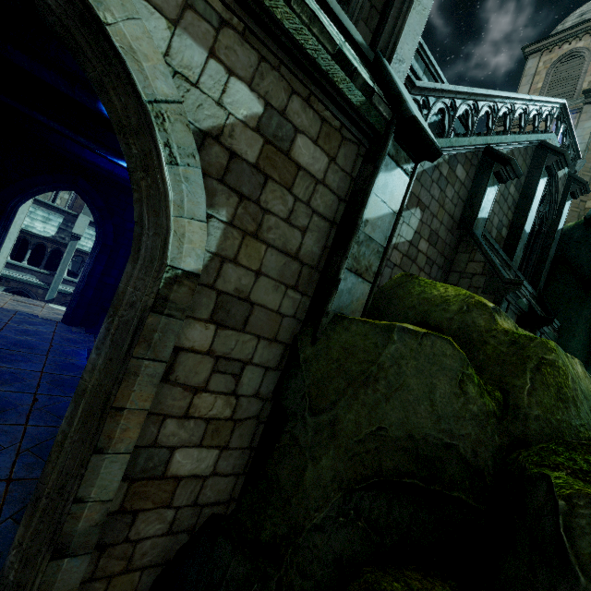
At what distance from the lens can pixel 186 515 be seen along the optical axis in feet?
10.7

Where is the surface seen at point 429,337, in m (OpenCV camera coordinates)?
(1.38, 0.43, 3.03)

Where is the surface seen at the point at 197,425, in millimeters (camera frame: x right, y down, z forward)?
(-1051, 1387, 3158)

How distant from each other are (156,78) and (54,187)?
11.2 m

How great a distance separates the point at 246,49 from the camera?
282 centimetres

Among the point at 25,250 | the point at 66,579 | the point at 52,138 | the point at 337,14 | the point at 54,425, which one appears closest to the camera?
the point at 66,579

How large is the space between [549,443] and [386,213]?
9.31ft

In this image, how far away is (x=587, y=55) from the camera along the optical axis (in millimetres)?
17375

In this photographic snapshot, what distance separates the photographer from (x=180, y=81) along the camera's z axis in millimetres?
2551

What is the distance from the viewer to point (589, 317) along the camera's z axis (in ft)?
36.1

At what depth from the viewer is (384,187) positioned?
3754mm

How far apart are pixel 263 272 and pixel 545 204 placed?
45.0 feet

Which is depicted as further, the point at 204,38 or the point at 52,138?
the point at 52,138

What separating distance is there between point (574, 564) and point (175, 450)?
3.08 m

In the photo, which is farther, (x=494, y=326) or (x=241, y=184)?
(x=494, y=326)

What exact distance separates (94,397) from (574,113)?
24360mm

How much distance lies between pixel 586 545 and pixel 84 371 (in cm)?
358

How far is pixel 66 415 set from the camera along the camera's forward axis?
8.64 ft

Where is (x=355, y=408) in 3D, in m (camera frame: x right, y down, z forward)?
(0.56, 1.07, 2.80)

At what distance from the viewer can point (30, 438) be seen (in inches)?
190

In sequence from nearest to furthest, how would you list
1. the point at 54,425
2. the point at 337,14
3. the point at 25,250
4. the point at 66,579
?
the point at 66,579, the point at 337,14, the point at 54,425, the point at 25,250

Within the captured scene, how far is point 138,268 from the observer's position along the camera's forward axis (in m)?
2.68

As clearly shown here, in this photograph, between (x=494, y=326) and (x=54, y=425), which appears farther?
(x=54, y=425)
